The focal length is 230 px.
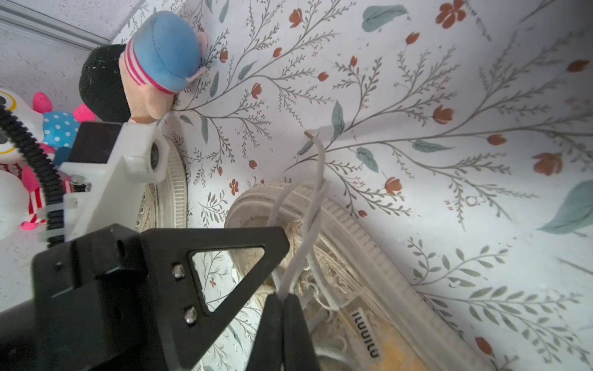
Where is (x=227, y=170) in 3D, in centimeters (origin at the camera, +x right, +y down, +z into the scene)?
(-8.5, -1.7, 28.0)

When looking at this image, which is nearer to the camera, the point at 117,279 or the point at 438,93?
the point at 117,279

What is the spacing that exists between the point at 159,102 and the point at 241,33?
0.413 feet

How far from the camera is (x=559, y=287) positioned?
134mm

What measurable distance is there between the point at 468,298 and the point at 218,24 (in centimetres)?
34.9

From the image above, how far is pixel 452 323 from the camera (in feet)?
0.528

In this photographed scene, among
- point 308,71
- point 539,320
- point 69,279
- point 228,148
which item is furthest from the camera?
point 228,148

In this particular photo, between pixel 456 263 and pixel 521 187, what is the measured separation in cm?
5.5

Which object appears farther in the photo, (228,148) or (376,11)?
(228,148)

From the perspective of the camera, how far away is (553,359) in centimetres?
13.7

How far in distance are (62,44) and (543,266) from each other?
833mm

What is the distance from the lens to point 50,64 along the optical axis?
47.4cm

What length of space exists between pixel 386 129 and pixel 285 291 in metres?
0.135

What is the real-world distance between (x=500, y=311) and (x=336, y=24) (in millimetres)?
220

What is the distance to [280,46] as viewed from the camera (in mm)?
229

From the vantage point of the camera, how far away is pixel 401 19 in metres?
0.169

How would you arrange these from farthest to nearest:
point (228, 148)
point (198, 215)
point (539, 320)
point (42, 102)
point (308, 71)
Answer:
point (42, 102) → point (198, 215) → point (228, 148) → point (308, 71) → point (539, 320)

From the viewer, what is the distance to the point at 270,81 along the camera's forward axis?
237 millimetres

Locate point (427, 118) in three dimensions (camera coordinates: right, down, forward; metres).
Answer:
(0.089, -0.043, 0.163)

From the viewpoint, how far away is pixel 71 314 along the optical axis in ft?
0.263

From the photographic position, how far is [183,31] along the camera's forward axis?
0.259 meters

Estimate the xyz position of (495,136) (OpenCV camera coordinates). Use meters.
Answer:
(0.117, -0.027, 0.144)

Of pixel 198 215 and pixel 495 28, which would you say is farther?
pixel 198 215
